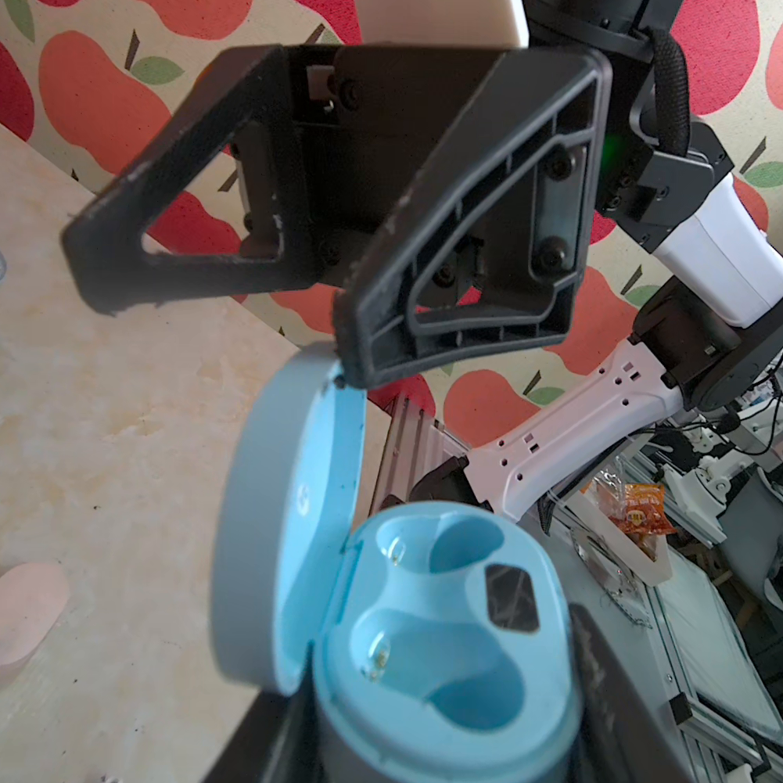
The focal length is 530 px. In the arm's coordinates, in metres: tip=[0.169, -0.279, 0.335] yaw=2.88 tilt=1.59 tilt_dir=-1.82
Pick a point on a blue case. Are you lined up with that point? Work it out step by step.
Blue case: pixel (314, 598)
Spot straight below the gripper: (443, 626)
Offset right in the image: about -0.027 m
Offset up in the image: about -0.010 m, after correcting for the viewing angle (in raw pixels, the point is above the landing spot)
Image right, in the arm's axes = (cos(yaw), sin(yaw)) = (cos(2.88), sin(2.88)) = (-0.966, 0.259)
Image up, in the arm's axes = (-sin(yaw), cos(yaw)) = (-0.259, -0.966)
Move = offset right * image right + offset up * image up = -0.027 * (-0.966, 0.259) + (-0.010) * (-0.259, -0.966) = (0.029, 0.003) m
New position = tip + move = (0.169, -0.279) + (0.029, 0.003) = (0.198, -0.276) m
Distance to move = sqrt(0.029^2 + 0.003^2) = 0.029 m
Lined up (within 0.02 m)? 0.029 >= 0.02, so no
